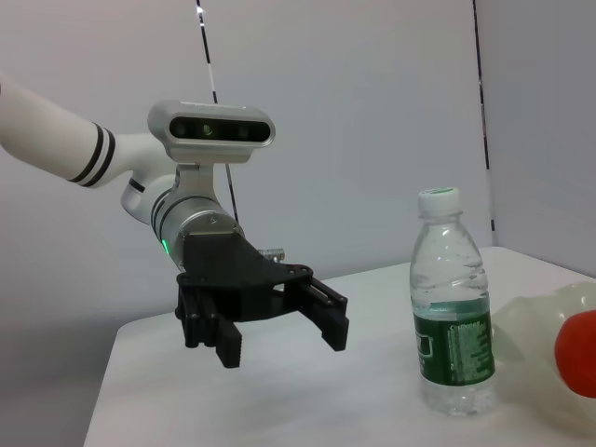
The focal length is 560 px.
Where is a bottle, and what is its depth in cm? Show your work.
Location: (448, 275)
Edge pixels: (440, 189), (460, 415)
Apparent size = sqrt((460 - 440)^2 + (415 - 189)^2) = 227 px
Actual size: about 18.2 cm
Depth = focal length * actual size / apparent size = 560 * 18.2 / 227 = 44.9 cm
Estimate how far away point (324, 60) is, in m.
0.828
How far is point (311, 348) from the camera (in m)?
0.626
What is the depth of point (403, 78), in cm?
85.3
